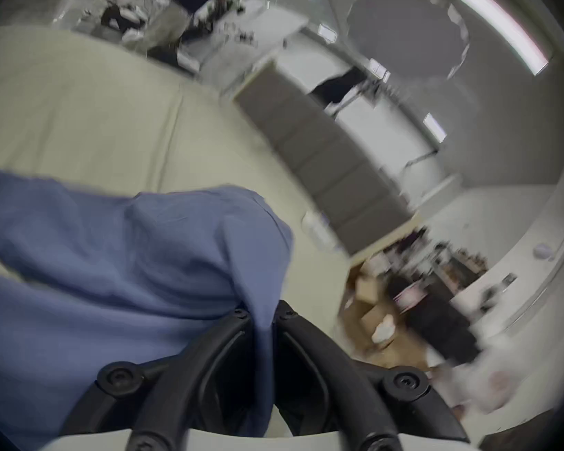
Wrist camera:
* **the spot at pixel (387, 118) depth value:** 4696 millimeters
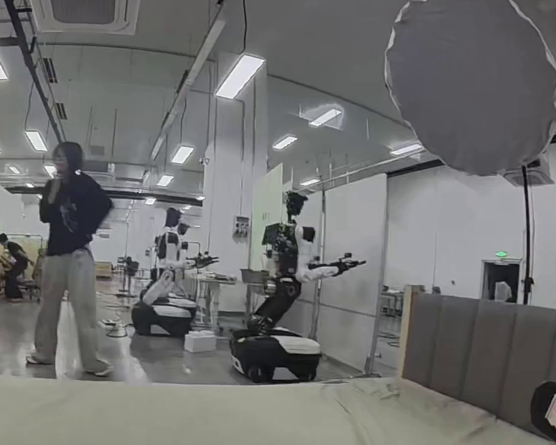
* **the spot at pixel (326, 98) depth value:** 8454 millimeters
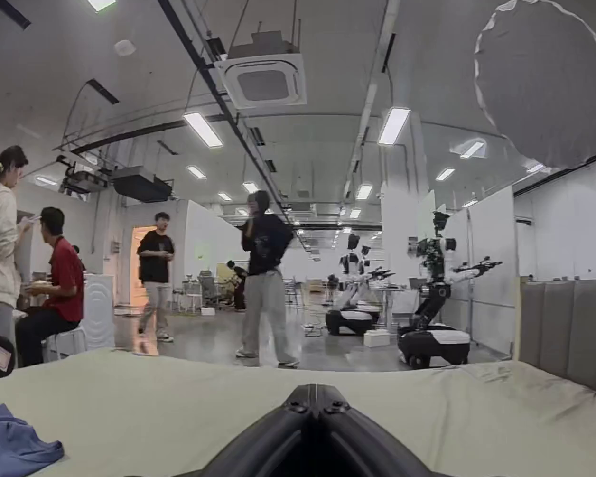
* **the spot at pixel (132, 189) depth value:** 6514 millimeters
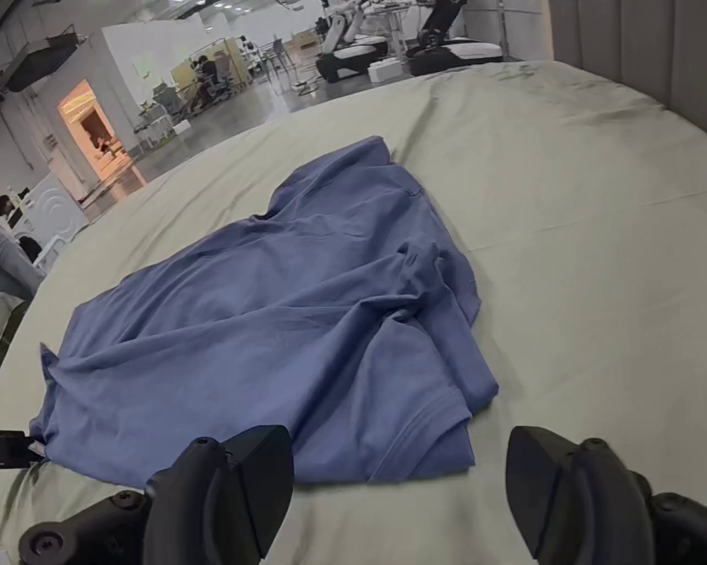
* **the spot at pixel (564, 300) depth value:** 199 millimeters
